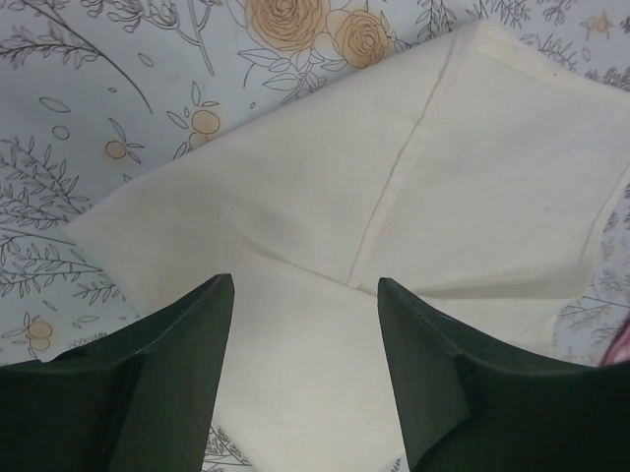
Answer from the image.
Compute the distance along the gripper's forward axis from the finger tips to the napkin seen at (458,171). Use millimetres. Leave out the unit.
=> 92
Am I to the right of the napkin seen at (458,171), meaning I should slide left?
=> no
